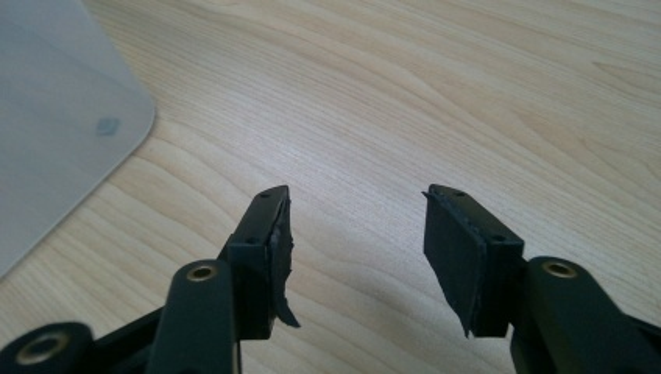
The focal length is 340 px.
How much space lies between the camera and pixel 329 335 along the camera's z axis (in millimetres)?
129

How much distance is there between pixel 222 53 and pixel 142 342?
183mm

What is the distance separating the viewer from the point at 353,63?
196 millimetres

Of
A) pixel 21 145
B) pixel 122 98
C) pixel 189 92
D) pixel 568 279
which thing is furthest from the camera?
pixel 189 92

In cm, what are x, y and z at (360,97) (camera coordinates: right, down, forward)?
(1.7, -4.8, 18.3)

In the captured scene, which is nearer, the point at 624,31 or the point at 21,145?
the point at 21,145

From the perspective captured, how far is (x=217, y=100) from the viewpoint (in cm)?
18.9

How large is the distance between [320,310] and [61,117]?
0.147 metres

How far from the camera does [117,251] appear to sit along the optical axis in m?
0.150

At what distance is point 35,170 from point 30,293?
0.183 ft

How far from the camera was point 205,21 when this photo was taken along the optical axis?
0.221 m

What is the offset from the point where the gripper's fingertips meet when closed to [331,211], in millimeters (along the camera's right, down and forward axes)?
(-8, 4, 41)

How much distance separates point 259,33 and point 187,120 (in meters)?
0.075

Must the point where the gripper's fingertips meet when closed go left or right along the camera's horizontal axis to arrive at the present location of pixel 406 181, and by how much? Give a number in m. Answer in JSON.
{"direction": "right", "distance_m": 0.027}

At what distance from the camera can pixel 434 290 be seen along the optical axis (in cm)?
13.5

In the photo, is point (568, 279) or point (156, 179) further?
point (156, 179)

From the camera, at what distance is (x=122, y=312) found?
138 mm

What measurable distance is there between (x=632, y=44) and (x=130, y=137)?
0.920 ft

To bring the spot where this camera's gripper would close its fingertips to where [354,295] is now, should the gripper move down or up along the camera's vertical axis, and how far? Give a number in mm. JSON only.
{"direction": "down", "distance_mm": 37}

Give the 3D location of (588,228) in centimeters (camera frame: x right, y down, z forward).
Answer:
(11.0, 1.8, 14.3)

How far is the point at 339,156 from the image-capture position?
6.56 inches

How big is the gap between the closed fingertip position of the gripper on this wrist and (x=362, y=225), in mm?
39

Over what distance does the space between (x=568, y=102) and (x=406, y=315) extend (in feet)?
0.459

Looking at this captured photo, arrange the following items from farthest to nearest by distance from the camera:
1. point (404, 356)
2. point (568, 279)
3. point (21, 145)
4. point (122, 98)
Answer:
point (122, 98) > point (21, 145) > point (404, 356) > point (568, 279)

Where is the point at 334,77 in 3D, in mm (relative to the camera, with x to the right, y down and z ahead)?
(3, -62, 191)

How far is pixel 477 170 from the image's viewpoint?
159 mm

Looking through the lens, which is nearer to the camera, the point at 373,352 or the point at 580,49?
the point at 373,352
